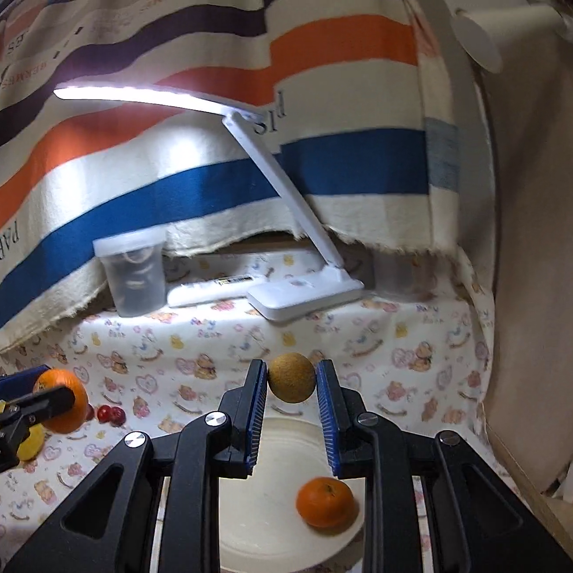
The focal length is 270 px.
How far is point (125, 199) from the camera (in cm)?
33.0
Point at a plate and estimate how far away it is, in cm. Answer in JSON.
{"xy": [292, 460], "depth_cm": 25.6}
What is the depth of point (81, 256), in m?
0.28
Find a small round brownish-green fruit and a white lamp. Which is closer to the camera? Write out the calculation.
Small round brownish-green fruit: pixel (290, 373), depth ≈ 12.3 cm
White lamp: pixel (287, 299), depth ≈ 28.7 cm
Compare the depths: 12.3 < 28.7
Answer: small round brownish-green fruit
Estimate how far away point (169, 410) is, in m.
0.32
